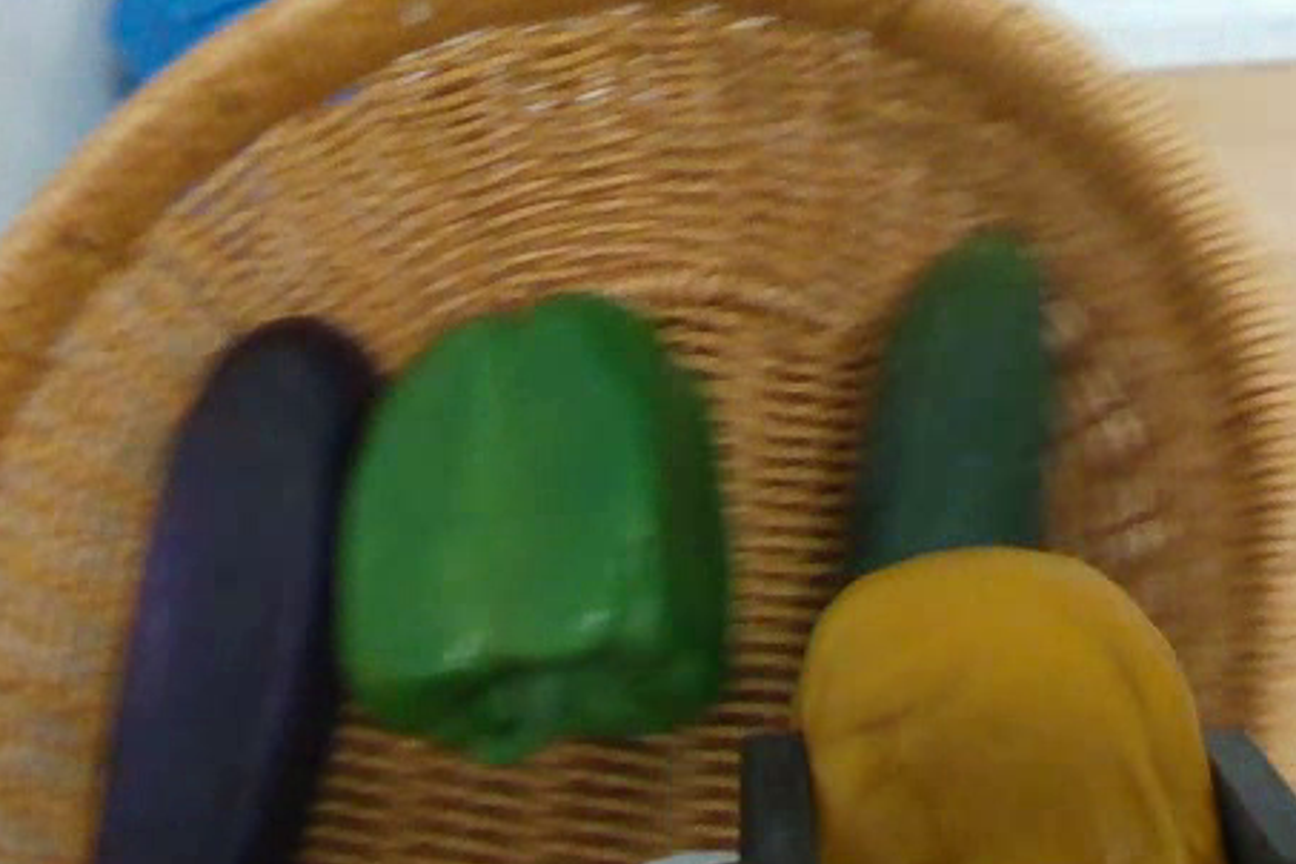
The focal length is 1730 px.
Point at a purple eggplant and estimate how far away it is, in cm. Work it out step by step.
Position in the image: (216, 742)
Endpoints: (103, 786), (302, 826)
Size in the image = √((302 - 103)² + (826 - 786)²) = 203 px
True size ≈ 3.7 cm
Distance = focal length · true size / size in the image = 1730 · 3.7 / 203 = 31.5 cm
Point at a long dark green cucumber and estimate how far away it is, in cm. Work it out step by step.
Position in the image: (959, 396)
Endpoints: (874, 395), (1051, 417)
Size in the image = √((1051 - 874)² + (417 - 395)²) = 178 px
True size ≈ 3.3 cm
Distance = focal length · true size / size in the image = 1730 · 3.3 / 178 = 32.1 cm
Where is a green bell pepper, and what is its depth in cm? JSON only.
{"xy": [530, 530], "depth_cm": 30.0}
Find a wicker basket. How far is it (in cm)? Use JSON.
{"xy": [35, 313], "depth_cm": 33.7}
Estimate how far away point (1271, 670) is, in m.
0.282
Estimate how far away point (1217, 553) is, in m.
0.297
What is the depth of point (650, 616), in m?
0.297
